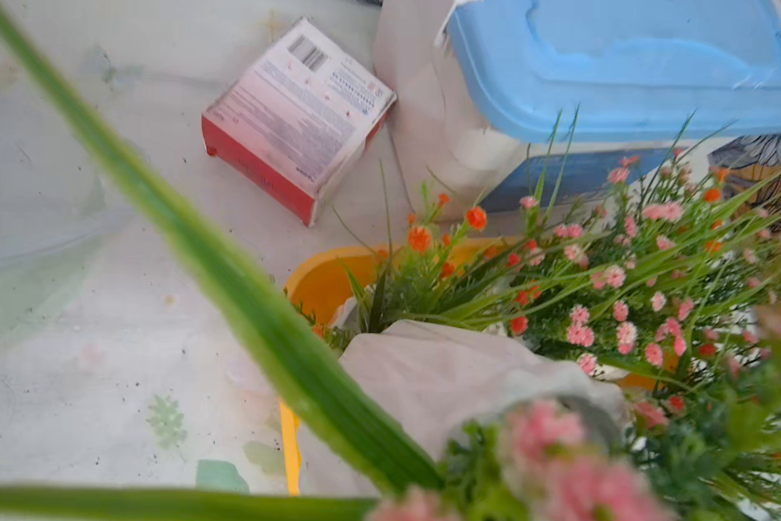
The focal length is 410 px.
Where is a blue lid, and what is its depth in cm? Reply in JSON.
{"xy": [636, 47], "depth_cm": 27.5}
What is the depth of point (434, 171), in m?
0.34
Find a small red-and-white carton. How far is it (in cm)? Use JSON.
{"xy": [291, 126], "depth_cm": 33.2}
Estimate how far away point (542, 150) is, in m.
0.29
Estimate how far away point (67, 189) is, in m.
0.31
